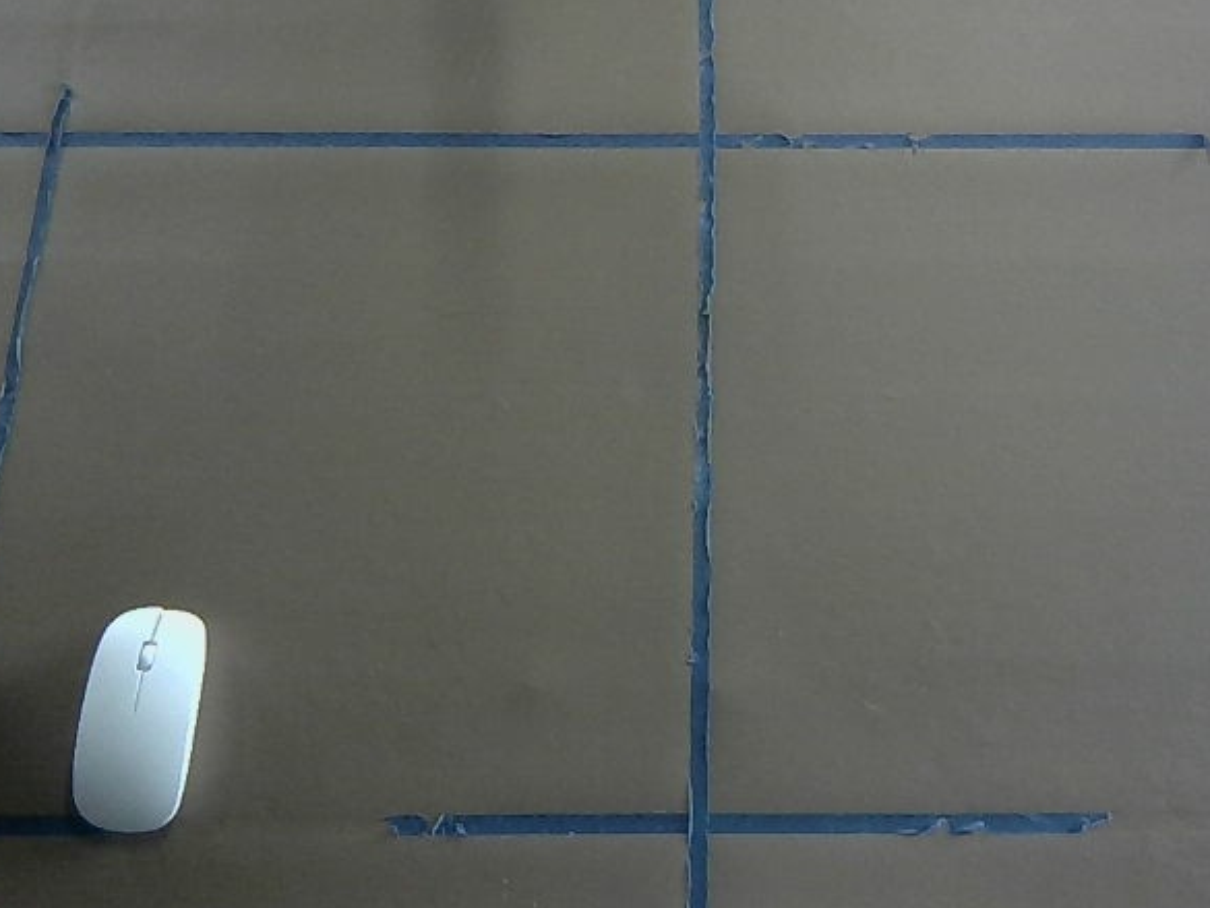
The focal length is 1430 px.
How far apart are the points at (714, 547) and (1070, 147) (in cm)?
33.5
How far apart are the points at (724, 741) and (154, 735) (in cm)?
29.8
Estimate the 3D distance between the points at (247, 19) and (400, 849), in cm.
52.3
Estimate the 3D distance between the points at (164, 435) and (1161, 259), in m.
0.601
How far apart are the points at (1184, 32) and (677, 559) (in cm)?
47.3
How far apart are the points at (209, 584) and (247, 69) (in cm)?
33.1
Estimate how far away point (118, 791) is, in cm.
74.2
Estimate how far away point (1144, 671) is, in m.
0.790
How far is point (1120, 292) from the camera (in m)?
0.866
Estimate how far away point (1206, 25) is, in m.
0.936
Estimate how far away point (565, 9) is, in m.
0.932
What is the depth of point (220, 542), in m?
0.806
